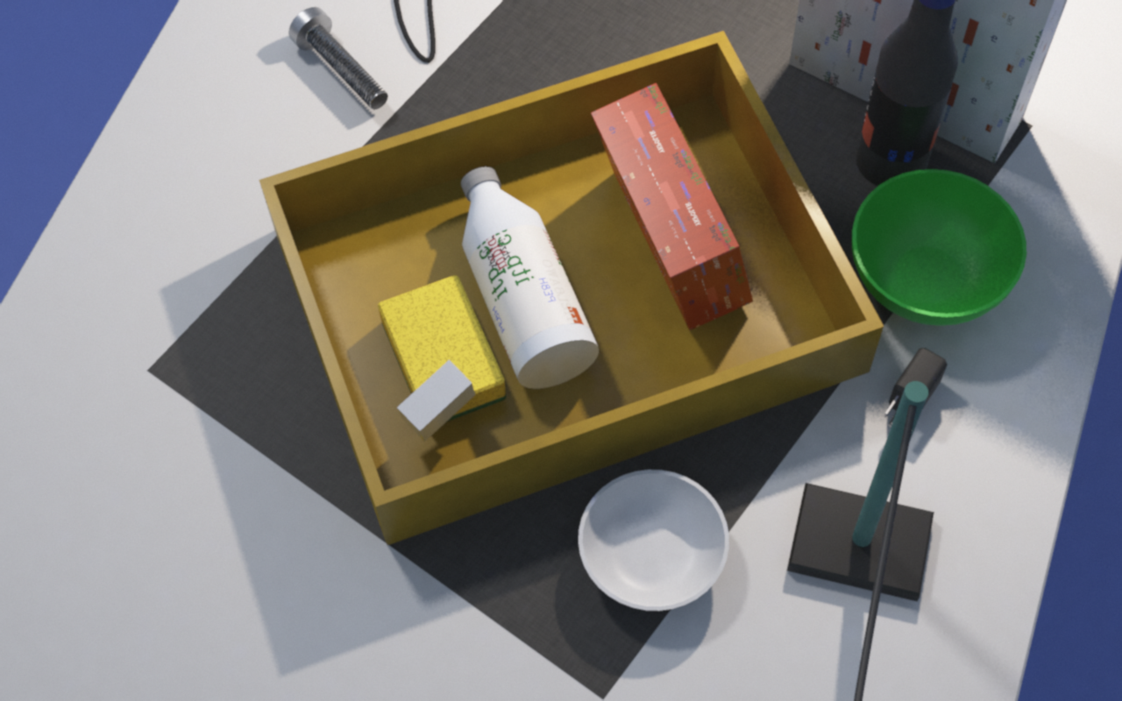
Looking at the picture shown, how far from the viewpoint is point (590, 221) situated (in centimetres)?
139.8

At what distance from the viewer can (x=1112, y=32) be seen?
1483 mm

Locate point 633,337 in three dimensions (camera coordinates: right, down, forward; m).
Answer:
(0.058, -0.010, 1.346)

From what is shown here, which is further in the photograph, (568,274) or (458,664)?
(568,274)

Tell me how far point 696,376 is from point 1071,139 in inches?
15.56

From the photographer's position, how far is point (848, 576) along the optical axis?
4.056 feet

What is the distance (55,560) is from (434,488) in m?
0.30

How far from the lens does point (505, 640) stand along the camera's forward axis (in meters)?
1.23

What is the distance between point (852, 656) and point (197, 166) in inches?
26.64

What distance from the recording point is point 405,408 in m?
1.25

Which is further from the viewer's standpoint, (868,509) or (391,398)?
(391,398)

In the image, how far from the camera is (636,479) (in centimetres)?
126.4

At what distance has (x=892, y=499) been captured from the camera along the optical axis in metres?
1.02

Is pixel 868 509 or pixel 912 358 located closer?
pixel 868 509

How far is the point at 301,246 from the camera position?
139.2cm

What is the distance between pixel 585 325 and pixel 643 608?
0.22 m

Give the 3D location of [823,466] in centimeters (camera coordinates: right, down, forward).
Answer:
(20.1, 8.9, 129.4)
